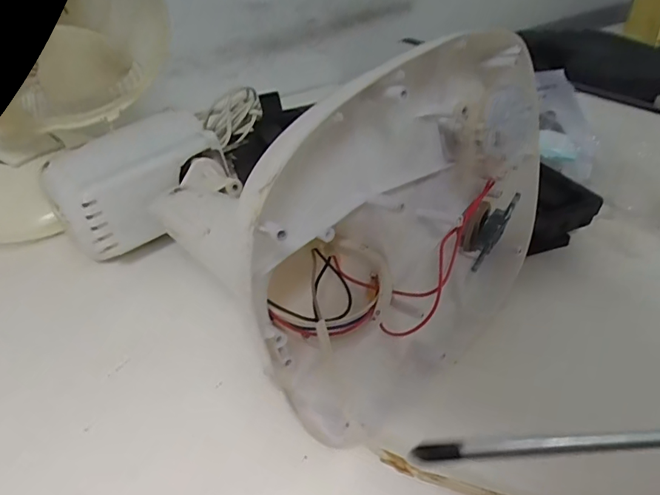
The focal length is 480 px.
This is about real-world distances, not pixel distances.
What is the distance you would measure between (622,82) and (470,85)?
326 millimetres

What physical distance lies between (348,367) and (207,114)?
0.379m

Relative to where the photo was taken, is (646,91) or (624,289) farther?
(646,91)

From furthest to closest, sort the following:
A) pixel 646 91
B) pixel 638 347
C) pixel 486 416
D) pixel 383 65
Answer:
1. pixel 383 65
2. pixel 646 91
3. pixel 638 347
4. pixel 486 416

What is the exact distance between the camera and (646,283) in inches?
14.78

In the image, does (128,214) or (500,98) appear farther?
(128,214)

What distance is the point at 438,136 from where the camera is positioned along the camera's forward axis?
28.1 cm

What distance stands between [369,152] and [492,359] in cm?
18.3

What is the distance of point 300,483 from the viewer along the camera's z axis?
261 millimetres

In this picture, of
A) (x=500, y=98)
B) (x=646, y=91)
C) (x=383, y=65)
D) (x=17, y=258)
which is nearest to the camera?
(x=500, y=98)

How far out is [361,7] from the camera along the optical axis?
68.4 cm

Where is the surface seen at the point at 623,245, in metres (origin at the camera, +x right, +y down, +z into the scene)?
(0.242, -0.002, 0.397)

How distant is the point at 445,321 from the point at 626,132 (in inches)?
8.95

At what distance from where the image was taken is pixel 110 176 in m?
0.374

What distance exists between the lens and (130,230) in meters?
0.388

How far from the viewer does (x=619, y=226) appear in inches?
15.81

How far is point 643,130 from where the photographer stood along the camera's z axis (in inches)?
15.09

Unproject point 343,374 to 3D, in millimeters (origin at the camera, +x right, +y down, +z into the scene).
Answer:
(8, 74, 279)

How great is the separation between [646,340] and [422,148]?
232 millimetres

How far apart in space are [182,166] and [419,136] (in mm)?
218

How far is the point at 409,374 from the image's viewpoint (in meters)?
0.298

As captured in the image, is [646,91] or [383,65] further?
[383,65]

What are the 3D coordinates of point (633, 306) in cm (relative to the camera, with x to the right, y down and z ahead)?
(23.2, 4.5, 36.7)
